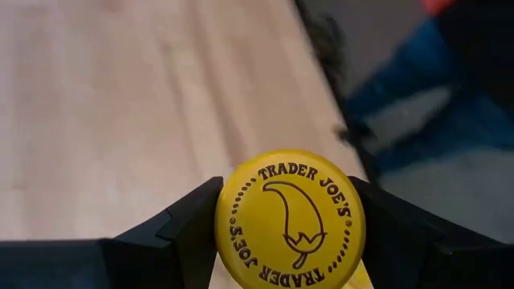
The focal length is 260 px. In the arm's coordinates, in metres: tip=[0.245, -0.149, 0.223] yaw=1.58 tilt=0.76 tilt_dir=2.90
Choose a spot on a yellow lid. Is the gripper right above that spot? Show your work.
Yellow lid: pixel (290, 218)
Spot straight below the gripper: (283, 192)
Gap right in the picture ≈ -0.006 m (as if seen from straight overhead; perspective puts the point's pixel right of the landing spot)
Gap up in the picture ≈ -0.014 m
Picture right, in the arm's axes = (cos(yaw), sin(yaw)) = (cos(1.58), sin(1.58)) = (-0.009, 1.000)
Picture up, in the arm's axes = (-sin(yaw), cos(yaw)) = (-1.000, -0.009)
Move = gap right × picture right + gap up × picture up = -0.006 × (-0.009, 1.000) + (-0.014) × (-1.000, -0.009) = (0.014, -0.006) m
New position = tip + move = (0.245, -0.149) + (0.014, -0.006) = (0.259, -0.155) m
Length of the move = √(0.014² + (-0.006)²) = 0.015 m
Lined up (within 0.02 m)? 0.015 < 0.02, so yes
